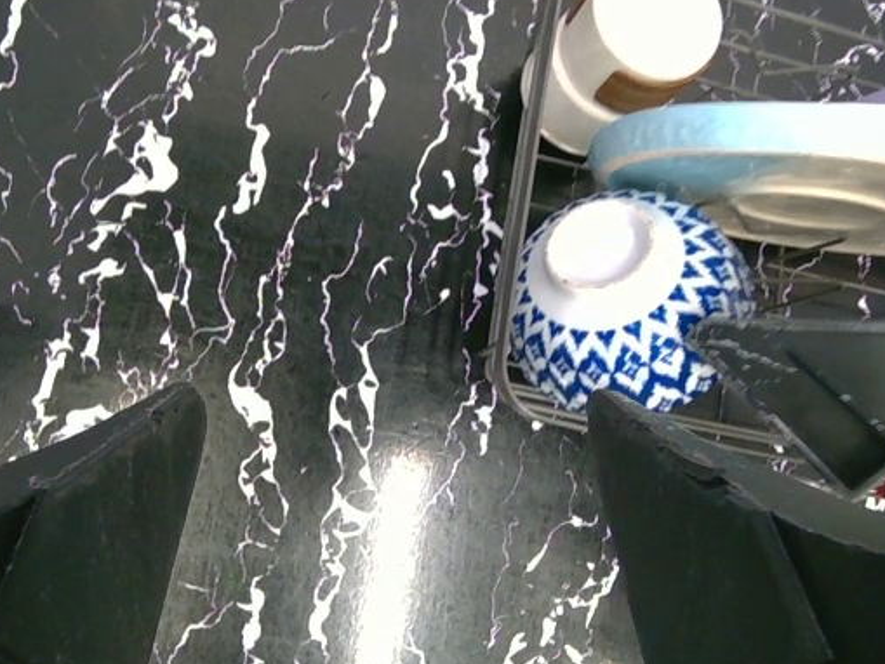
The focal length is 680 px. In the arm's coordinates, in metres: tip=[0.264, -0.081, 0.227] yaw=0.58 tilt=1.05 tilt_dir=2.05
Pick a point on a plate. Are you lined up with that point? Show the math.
Plate: at (844, 178)
Spot straight below the gripper: (324, 419)
Gap right in the image ≈ 0.181 m
Gap up in the image ≈ 0.092 m
Image right, in the arm's axes = (cos(yaw), sin(yaw)) = (cos(0.58), sin(0.58)) = (0.836, 0.548)
Image up, in the arm's axes = (-sin(yaw), cos(yaw)) = (-0.548, 0.836)
Move = gap right * image right + gap up * image up = 0.181 * (0.836, 0.548) + 0.092 * (-0.548, 0.836) = (0.101, 0.176) m
Target = tip + move = (0.264, -0.081) + (0.101, 0.176) = (0.365, 0.095) m
Length of the move = sqrt(0.101^2 + 0.176^2) = 0.203 m
Lined up (within 0.02 m)? 0.203 >= 0.02, so no
